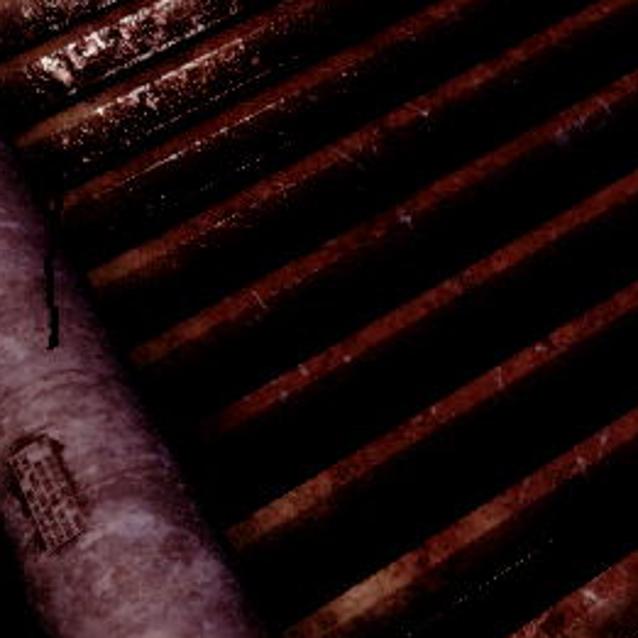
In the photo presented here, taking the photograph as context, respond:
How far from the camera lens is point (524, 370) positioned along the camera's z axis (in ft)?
11.1

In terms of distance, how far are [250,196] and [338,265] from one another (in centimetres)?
60

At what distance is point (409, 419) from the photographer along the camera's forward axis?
3.39 meters

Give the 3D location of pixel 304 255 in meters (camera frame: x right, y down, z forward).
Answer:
(-0.04, -0.28, 3.89)

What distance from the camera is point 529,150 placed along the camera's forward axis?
3.94 metres

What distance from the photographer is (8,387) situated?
299 cm

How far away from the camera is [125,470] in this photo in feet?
9.23

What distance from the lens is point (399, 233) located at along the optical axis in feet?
12.8

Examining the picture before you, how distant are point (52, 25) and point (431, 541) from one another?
3784mm

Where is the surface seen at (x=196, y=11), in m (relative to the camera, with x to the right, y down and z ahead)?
(-0.63, -1.70, 4.91)

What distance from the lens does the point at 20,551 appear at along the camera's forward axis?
2.77 metres

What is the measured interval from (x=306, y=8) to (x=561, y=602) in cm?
346

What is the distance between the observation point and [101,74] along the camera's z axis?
488cm

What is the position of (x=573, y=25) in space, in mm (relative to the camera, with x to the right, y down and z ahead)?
(1384, -1544, 4253)

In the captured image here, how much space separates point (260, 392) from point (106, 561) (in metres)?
1.17

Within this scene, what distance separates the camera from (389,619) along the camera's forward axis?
121 inches

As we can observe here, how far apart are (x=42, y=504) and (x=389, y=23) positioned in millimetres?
3281
